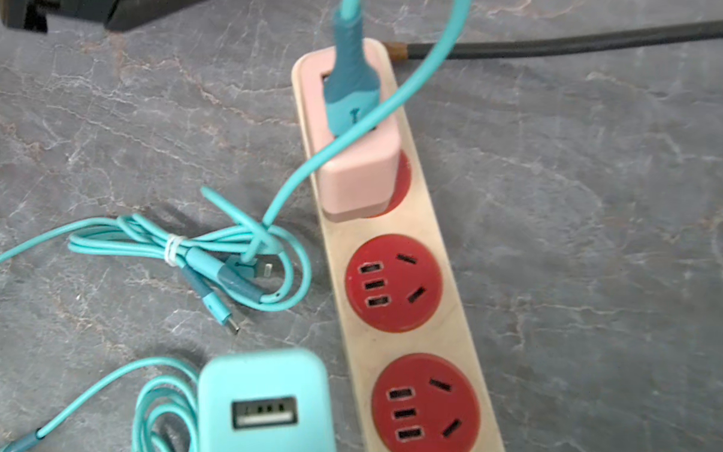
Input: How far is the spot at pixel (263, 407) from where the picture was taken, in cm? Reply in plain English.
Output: From the viewpoint of this photo, the spot at pixel (263, 407) is 7 cm away.
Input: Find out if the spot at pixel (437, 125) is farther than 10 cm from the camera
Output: yep
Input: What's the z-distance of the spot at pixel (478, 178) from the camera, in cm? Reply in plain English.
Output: The spot at pixel (478, 178) sits 21 cm from the camera.
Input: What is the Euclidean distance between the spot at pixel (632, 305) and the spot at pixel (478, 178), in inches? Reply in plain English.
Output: Between the spot at pixel (632, 305) and the spot at pixel (478, 178), the distance is 3 in.
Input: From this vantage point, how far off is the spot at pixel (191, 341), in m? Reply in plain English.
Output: Seen from the camera, the spot at pixel (191, 341) lies at a depth of 0.18 m.
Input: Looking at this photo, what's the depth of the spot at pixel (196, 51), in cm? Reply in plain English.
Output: From the lens, the spot at pixel (196, 51) is about 24 cm away.
